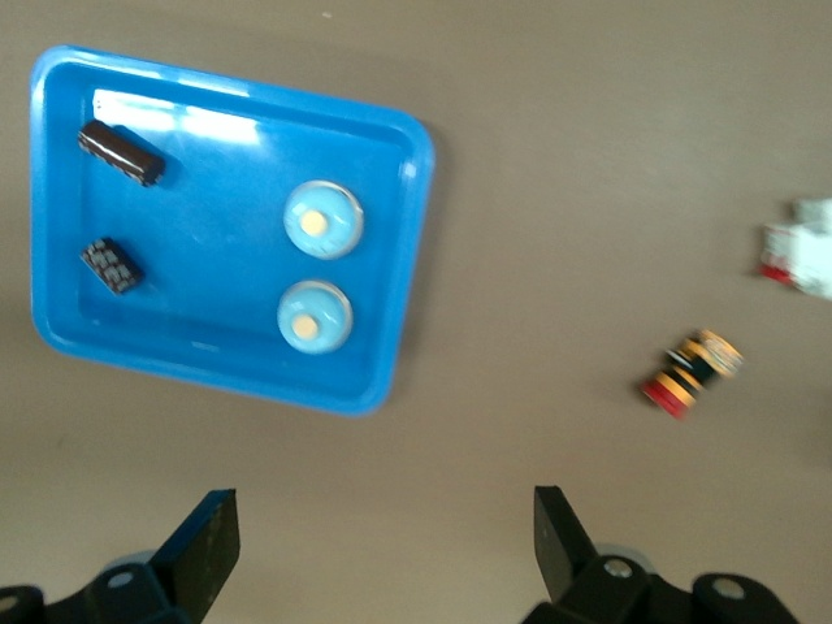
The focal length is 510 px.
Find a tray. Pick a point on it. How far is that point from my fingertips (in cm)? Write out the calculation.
Where the fingertips would meet: at (385, 497), depth: about 16.4 cm
Tray: at (414, 235), depth: about 41.4 cm
Forward = object depth - fingertip depth = 41.4 - 16.4 = 25.0 cm
Right of the fingertips: about 0.7 cm
Down from the fingertips: about -12.4 cm
Total distance = sqrt(forward^2 + right^2 + down^2) = sqrt(25.0^2 + 0.7^2 + (-12.4)^2) = 27.9 cm
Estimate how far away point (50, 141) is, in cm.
42.0
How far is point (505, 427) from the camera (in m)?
0.484
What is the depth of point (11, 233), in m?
0.471
